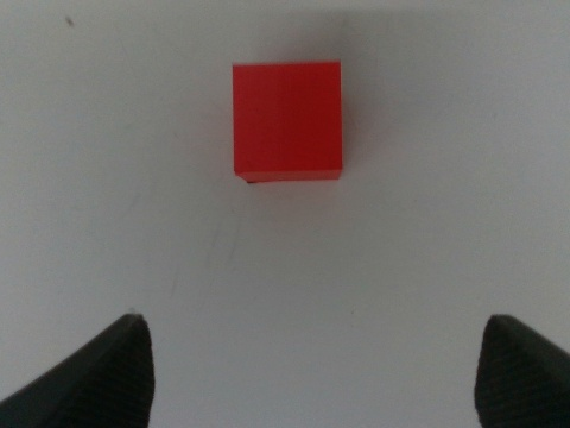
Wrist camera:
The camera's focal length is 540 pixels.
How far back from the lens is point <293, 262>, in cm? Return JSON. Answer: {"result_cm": 28.7}
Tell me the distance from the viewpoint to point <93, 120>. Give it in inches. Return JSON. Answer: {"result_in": 11.6}
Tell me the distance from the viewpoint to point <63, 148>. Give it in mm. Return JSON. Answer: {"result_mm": 294}
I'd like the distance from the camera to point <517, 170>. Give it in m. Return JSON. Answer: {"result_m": 0.284}
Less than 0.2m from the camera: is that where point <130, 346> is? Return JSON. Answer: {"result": true}
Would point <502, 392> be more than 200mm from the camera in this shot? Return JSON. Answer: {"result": false}
